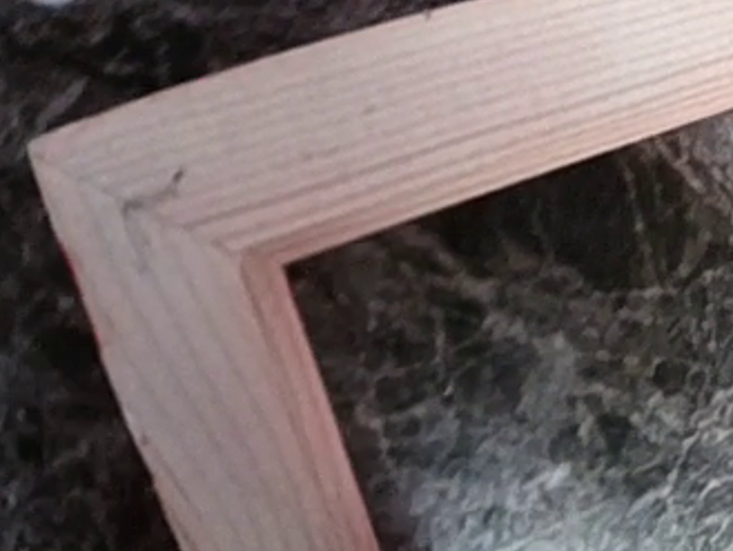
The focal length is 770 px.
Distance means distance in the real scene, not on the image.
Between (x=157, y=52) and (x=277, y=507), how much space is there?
0.05 meters

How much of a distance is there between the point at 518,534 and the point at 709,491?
0.111 feet

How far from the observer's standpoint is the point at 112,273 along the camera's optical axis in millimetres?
71

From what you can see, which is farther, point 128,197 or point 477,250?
point 477,250

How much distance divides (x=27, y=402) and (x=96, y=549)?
2.1cm

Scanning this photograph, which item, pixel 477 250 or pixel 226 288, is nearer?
pixel 226 288

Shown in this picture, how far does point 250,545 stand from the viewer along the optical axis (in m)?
0.08

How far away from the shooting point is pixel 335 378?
92mm

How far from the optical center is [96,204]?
7.0 cm

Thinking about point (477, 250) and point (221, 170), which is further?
point (477, 250)

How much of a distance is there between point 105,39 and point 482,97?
0.138 ft

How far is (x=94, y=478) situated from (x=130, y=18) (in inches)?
2.14

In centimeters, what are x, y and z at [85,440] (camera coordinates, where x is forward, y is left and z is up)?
(8.6, 3.3, -2.0)

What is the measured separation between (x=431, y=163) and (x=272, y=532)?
41mm

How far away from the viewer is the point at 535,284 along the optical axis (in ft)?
0.32

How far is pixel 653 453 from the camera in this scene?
0.11 metres

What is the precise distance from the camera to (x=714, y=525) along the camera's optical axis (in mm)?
111

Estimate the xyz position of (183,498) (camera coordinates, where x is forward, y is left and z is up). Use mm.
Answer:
(74, 18, -23)

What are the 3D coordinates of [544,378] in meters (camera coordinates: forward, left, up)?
(0.099, -0.024, -0.014)

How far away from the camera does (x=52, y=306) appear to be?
83 millimetres

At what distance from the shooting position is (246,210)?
0.07 m
